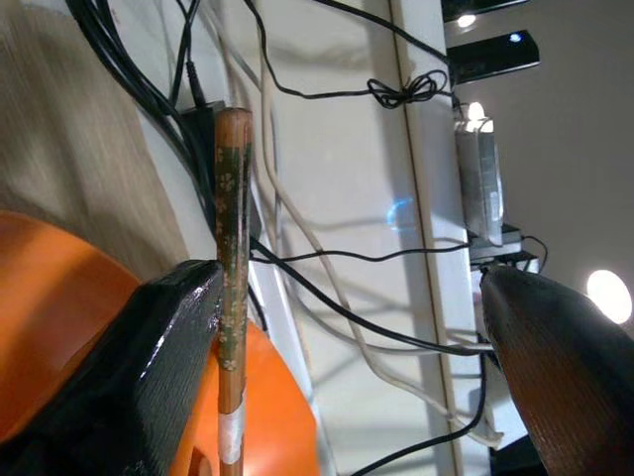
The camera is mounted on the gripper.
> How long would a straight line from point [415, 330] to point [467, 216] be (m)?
They're about 0.16 metres apart.
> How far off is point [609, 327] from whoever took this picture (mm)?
It's roughly 68 millimetres from the lens.
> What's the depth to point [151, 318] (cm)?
Looks like 7 centimetres.
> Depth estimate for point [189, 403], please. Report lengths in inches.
That's 3 inches.
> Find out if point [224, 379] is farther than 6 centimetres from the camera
Yes.
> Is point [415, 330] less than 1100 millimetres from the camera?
Yes.
